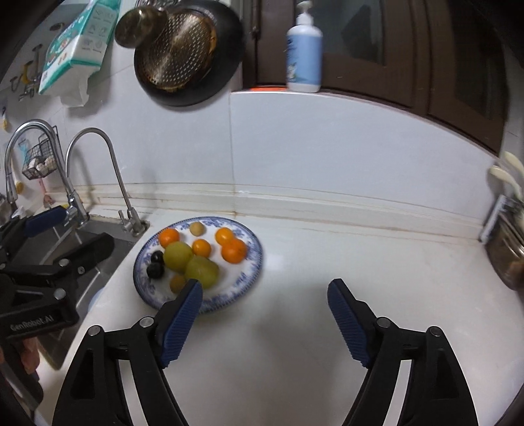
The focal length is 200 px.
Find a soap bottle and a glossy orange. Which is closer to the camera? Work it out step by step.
Soap bottle: at (303, 80), depth ≈ 26.9 cm
Glossy orange: at (235, 249), depth ≈ 29.8 cm
Depths: 26.9 < 29.8
Answer: soap bottle
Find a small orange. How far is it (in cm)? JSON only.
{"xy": [170, 235], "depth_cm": 32.0}
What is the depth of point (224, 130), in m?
0.335
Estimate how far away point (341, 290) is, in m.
0.096
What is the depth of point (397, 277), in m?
0.284
